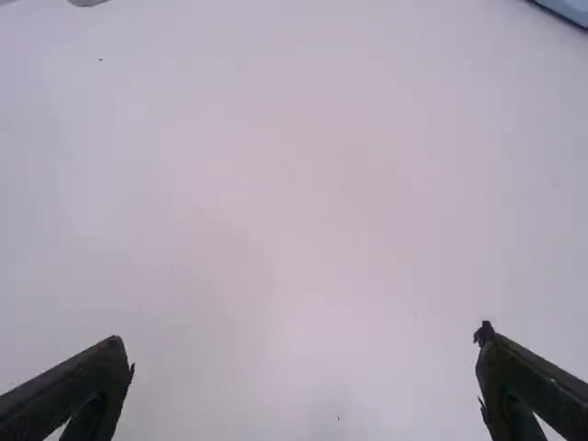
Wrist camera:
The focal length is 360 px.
how much farther the spot at pixel (212,226) is than the spot at pixel (168,368) ... 3.7 centimetres
line length the spot at pixel (130,47) to the spot at pixel (344,138) ... 16.6 centimetres
the spot at pixel (428,36) depth ... 32.4 centimetres
distance camera to the spot at pixel (465,53) ... 31.9 centimetres
